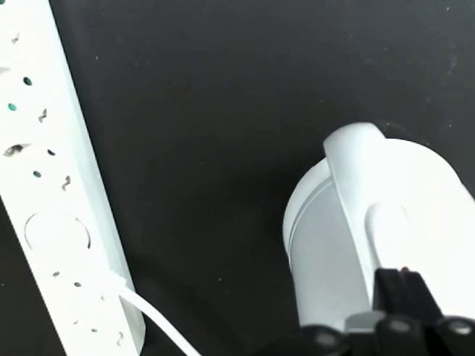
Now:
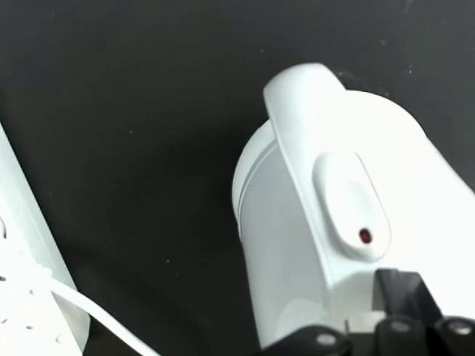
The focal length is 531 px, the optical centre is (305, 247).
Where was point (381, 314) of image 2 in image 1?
moved
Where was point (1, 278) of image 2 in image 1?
[76, 284]
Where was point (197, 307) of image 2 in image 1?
[241, 323]
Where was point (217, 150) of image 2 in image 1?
[274, 184]
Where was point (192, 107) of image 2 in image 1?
[257, 145]
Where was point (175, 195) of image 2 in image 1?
[233, 221]
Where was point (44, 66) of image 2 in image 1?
[136, 104]
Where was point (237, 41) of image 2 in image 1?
[301, 92]
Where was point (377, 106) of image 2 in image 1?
[419, 153]
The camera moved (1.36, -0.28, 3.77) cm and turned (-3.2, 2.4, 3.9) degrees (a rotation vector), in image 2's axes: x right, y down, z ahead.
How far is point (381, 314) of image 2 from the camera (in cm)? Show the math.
Match in image 1: it moved, so can't triangulate
Estimated depth ≈ 14.8 cm
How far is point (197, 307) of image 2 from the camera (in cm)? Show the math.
Match in image 1: (241, 323)
Lens distortion: small
Without the rotation = (241, 323) rotated by (3.2, -2.4, -3.9) degrees = (223, 298)
Disparity in x = 223 − 197 = 26 px
Pixels from centre = 223 − 305 = -82 px
Depth = (focal length × move right − pixels from centre × move ahead) ÷ disparity = (531 × 1.36 − (-82) × 3.77) ÷ 26 = (722.16 − (-309.14)) ÷ 26 = 1031.3 ÷ 26 = 39.7 cm
